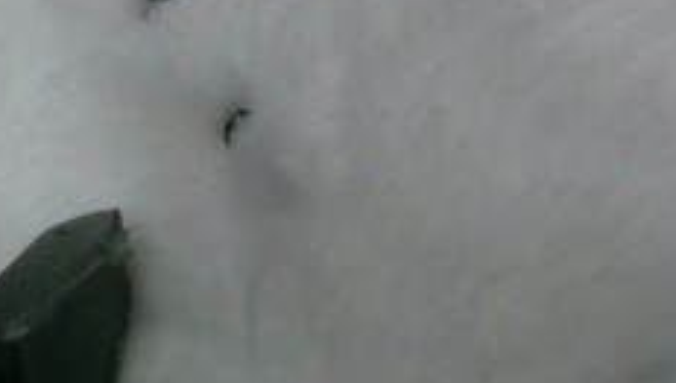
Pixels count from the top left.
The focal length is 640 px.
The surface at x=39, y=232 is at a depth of 0.092 m.
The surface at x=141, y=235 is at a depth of 0.092 m.
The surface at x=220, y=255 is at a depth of 0.090 m.
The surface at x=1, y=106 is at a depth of 0.107 m.
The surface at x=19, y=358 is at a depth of 0.062 m.
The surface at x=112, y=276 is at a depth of 0.084 m.
